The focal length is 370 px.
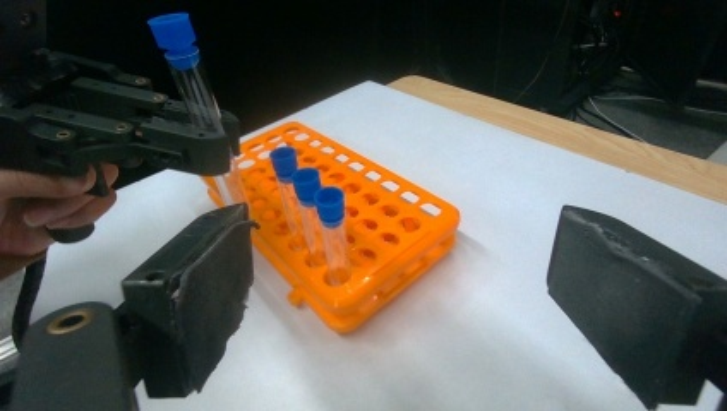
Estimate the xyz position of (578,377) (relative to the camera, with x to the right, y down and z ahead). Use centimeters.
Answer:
(13.0, 10.4, 22.2)

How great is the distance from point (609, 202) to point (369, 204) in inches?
8.50

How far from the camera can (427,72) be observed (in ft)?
5.16

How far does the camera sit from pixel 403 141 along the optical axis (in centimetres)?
45.7

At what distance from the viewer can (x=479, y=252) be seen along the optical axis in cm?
30.7

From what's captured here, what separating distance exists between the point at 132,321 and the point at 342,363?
0.677 feet

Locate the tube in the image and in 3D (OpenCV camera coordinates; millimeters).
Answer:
(192, 84), at (-75, -53, 165)

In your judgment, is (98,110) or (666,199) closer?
(98,110)

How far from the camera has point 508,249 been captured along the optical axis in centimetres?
30.5

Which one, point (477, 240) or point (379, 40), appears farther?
point (379, 40)

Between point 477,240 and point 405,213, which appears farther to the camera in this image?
point 477,240

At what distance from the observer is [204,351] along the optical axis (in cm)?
7.1

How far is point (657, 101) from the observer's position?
1625 millimetres

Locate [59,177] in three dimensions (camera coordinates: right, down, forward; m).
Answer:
(-0.146, -0.013, 0.178)

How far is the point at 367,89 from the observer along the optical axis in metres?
0.59

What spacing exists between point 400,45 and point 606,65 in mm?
982

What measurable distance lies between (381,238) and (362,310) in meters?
0.05

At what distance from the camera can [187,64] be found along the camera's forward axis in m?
0.16
